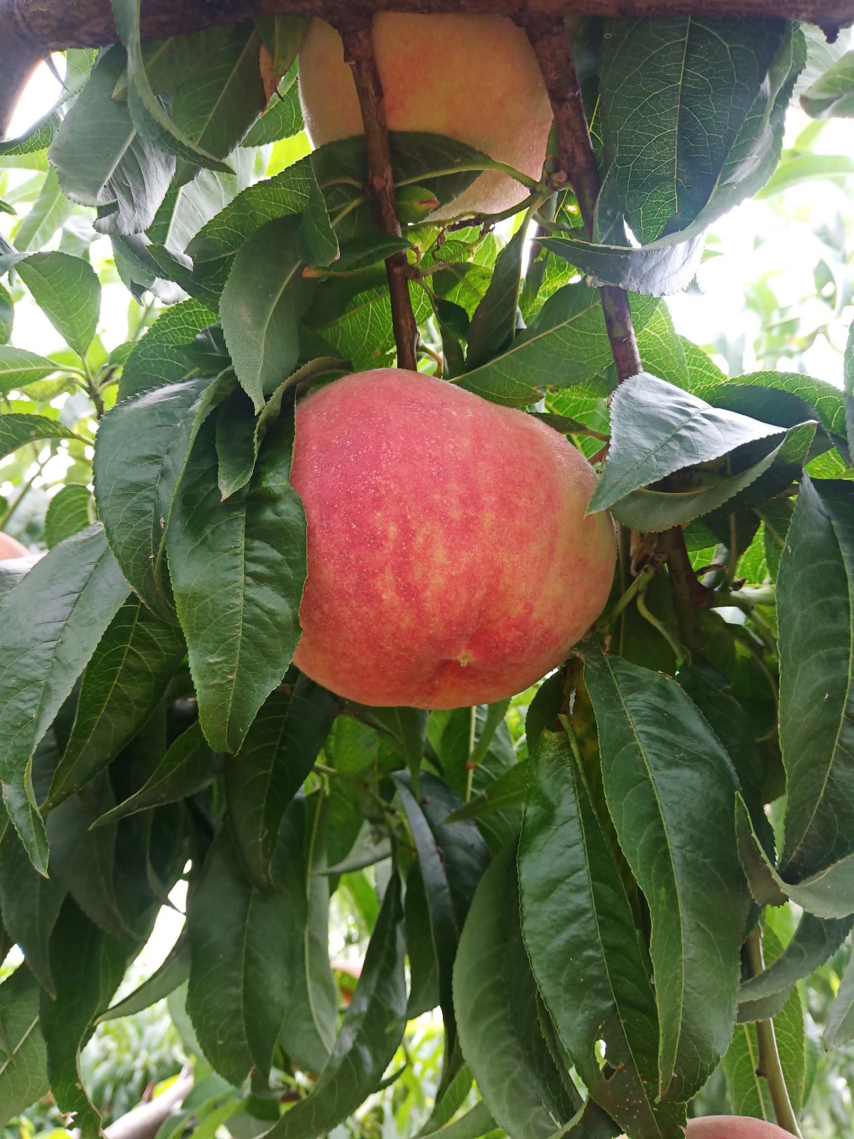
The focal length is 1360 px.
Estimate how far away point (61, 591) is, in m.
0.37
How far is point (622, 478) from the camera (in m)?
0.33
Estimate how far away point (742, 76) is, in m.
0.38
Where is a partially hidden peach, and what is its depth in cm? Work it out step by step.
Position in the image: (440, 542)
Edges: (358, 373), (515, 692)
Size in the image = √((515 - 358)² + (692 - 373)²) = 356 px
True size ≈ 9.4 cm
Distance from the camera = focal length × true size / size in the image = 1360 × 9.4 / 356 = 35.9 cm
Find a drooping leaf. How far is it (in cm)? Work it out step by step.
Position in the image: (678, 855)
Edges: (640, 668), (702, 1084)
Size in the image = √((702 - 640)² + (1084 - 668)²) = 421 px
True size ≈ 10.7 cm
Distance from the camera = focal length × true size / size in the image = 1360 × 10.7 / 421 = 34.6 cm
